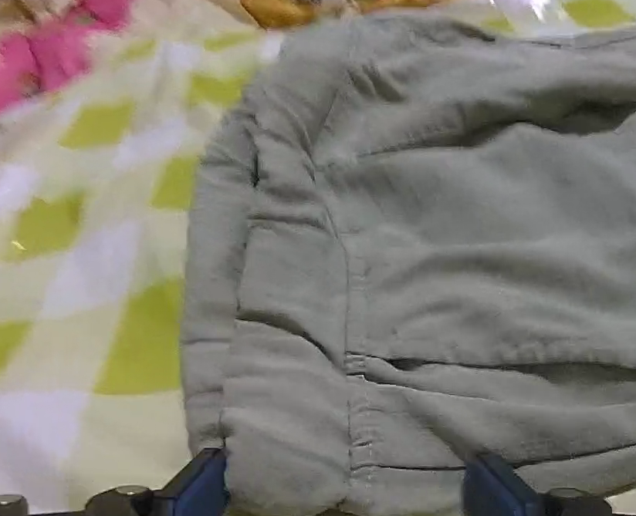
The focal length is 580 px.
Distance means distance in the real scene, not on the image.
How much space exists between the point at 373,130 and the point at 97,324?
15.4 cm

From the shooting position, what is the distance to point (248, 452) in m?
0.147

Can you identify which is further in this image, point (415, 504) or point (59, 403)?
point (59, 403)

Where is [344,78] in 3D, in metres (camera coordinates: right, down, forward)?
(0.013, -0.095, 0.293)

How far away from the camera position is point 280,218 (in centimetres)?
22.3

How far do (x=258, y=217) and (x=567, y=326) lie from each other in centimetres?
12.0

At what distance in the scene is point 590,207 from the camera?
20.6cm

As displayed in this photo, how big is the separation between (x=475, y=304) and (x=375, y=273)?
4.0cm

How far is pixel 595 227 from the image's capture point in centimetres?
20.0

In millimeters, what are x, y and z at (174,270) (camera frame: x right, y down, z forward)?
(-62, 5, 246)

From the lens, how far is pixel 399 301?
19.6 cm

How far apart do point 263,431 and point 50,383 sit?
0.370 ft

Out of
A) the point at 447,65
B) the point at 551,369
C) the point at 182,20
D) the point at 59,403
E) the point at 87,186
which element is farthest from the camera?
the point at 182,20

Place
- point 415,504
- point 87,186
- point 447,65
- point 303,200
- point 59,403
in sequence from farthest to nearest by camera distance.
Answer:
point 87,186 → point 447,65 → point 303,200 → point 59,403 → point 415,504

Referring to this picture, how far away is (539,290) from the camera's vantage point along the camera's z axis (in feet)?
0.609

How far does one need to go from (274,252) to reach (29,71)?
61.6 centimetres

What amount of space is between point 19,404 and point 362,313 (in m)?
0.144

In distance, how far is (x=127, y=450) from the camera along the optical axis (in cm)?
17.9

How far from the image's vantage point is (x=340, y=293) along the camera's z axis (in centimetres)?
20.7

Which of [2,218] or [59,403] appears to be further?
[2,218]

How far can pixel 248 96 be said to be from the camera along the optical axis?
0.886 ft

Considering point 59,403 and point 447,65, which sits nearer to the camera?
point 59,403

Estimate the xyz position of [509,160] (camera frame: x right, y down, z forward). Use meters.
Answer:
(0.081, -0.043, 0.236)
